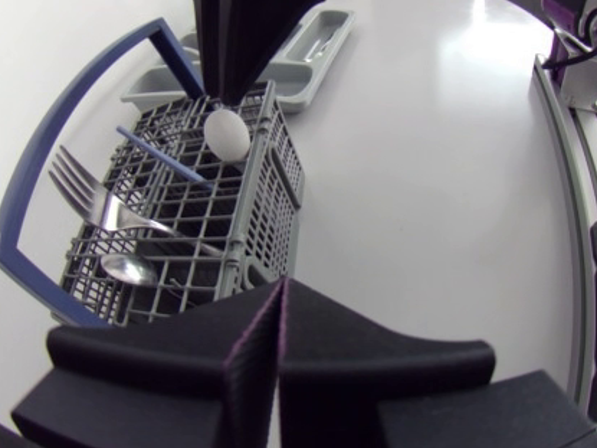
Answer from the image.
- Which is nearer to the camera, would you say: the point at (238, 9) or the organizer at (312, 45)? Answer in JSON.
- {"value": "point at (238, 9)"}
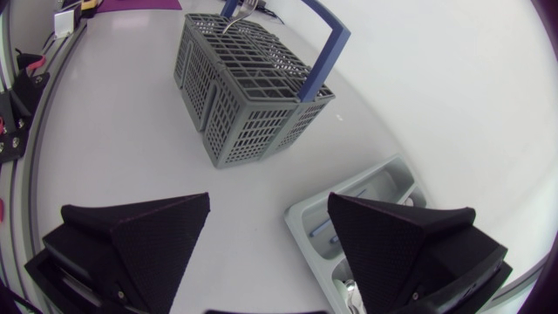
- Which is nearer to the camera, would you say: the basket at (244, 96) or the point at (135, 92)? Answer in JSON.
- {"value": "basket at (244, 96)"}
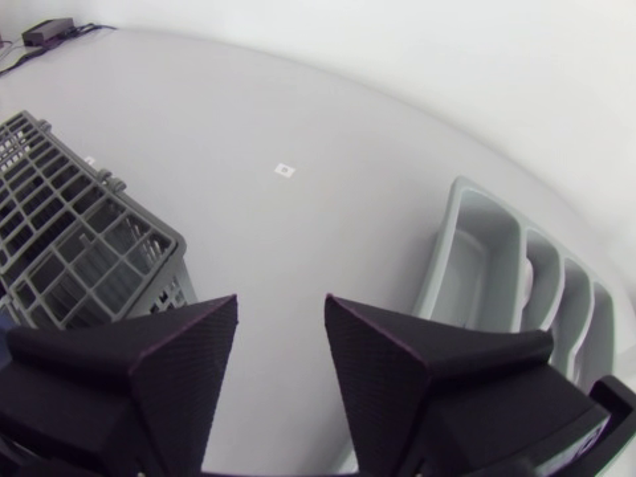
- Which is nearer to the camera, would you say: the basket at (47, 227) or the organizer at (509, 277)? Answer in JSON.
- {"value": "basket"}
